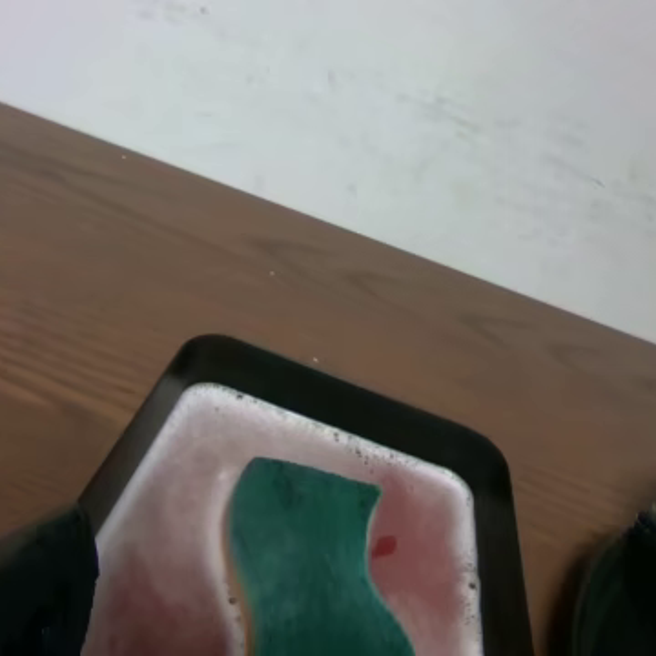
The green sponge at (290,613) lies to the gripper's left.
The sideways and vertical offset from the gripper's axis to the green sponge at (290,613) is 1.1in to the left and 5.3in down.
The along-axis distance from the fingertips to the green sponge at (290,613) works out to 3.6in.
